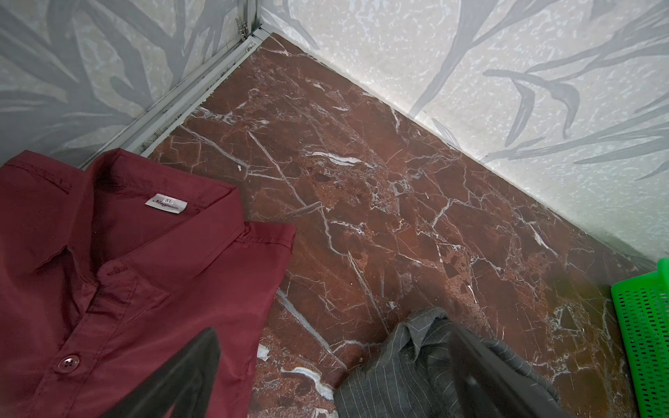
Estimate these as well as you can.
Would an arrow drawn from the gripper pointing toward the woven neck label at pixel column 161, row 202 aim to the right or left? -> left
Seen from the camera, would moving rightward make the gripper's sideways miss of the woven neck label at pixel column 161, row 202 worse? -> yes
